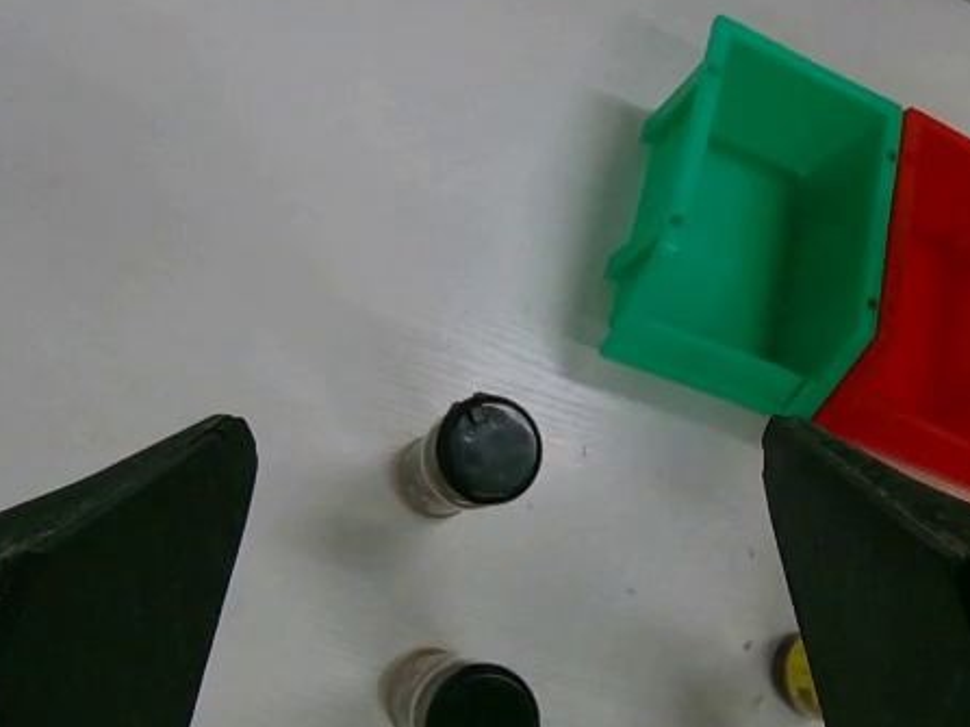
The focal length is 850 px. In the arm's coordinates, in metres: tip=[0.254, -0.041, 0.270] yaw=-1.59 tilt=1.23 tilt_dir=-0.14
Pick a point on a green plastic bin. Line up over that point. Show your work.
Green plastic bin: pixel (747, 268)
Spot straight below the gripper: (346, 548)
Error right in the image ≈ 0.217 m
Error up in the image ≈ 0.163 m
Image right, in the arm's axes = (cos(yaw), sin(yaw)) = (cos(-1.59), sin(-1.59)) = (-0.019, -1.000)
Image up, in the arm's axes = (-sin(yaw), cos(yaw)) = (1.000, -0.019)
Move = error right · image right + error up · image up = 0.217 · (-0.019, -1.000) + 0.163 · (1.000, -0.019) = (0.159, -0.220) m
New position = tip + move = (0.254, -0.041) + (0.159, -0.220) = (0.413, -0.261) m
Distance to move = √(0.159² + (-0.220)²) = 0.271 m
Lined up already (within 0.02 m)? 0.271 ≥ 0.02, so no
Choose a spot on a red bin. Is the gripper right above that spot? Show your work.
Red bin: pixel (955, 391)
Spot straight below the gripper: (346, 548)
Error right in the image ≈ 0.349 m
Error up in the image ≈ 0.097 m
Image right, in the arm's axes = (cos(yaw), sin(yaw)) = (cos(-1.59), sin(-1.59)) = (-0.019, -1.000)
Image up, in the arm's axes = (-sin(yaw), cos(yaw)) = (1.000, -0.019)
Move = error right · image right + error up · image up = 0.349 · (-0.019, -1.000) + 0.097 · (1.000, -0.019) = (0.090, -0.351) m
New position = tip + move = (0.254, -0.041) + (0.090, -0.351) = (0.344, -0.392) m
Distance to move = √(0.090² + (-0.351)²) = 0.362 m
Lined up (within 0.02 m)? 0.362 ≥ 0.02, so no
